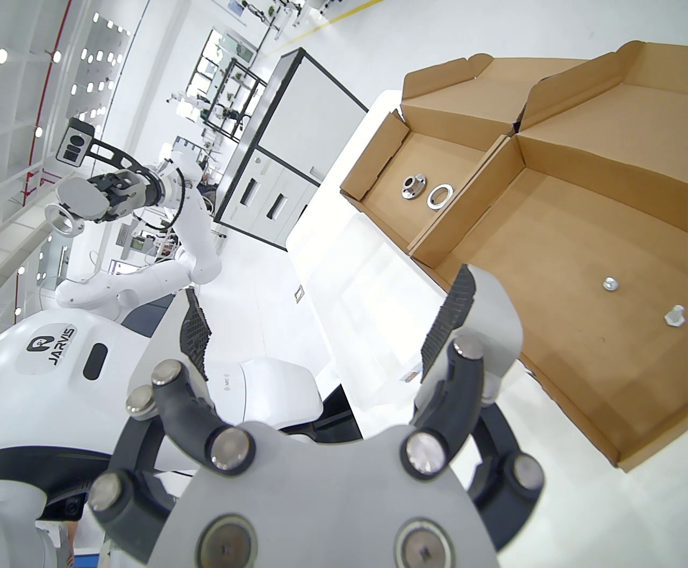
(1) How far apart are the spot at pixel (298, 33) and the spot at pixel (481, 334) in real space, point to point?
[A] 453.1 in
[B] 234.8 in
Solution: [B] 234.8 in
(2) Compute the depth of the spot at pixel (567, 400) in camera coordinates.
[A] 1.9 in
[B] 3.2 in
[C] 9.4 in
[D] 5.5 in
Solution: [C] 9.4 in
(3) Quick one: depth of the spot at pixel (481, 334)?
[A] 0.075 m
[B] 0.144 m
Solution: [A] 0.075 m
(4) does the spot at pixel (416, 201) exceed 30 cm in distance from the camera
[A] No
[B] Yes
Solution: [B] Yes
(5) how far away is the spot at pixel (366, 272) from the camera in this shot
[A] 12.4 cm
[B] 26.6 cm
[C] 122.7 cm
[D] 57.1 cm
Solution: [D] 57.1 cm
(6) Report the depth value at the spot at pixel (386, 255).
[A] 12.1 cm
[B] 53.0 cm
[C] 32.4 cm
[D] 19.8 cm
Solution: [B] 53.0 cm
